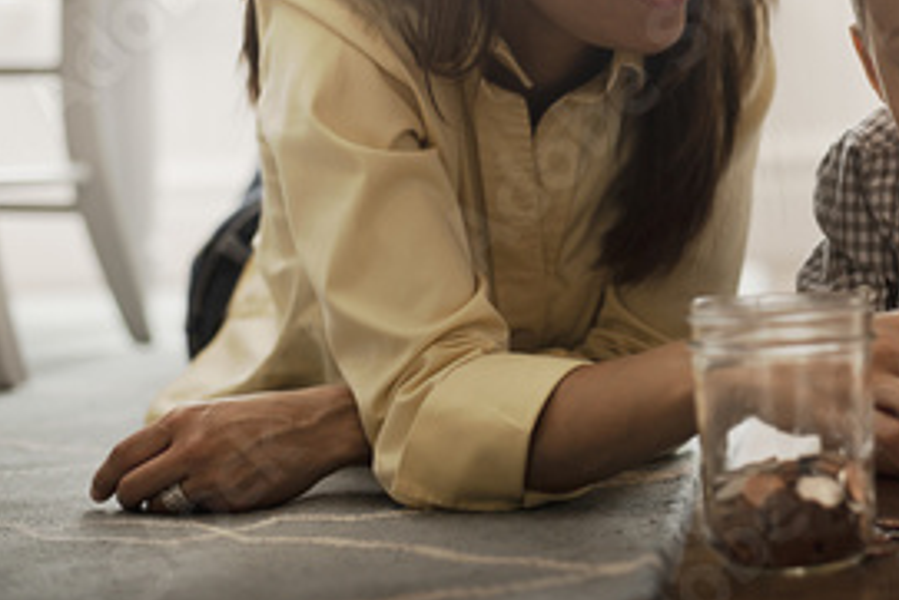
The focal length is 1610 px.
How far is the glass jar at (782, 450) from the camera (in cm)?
87.0
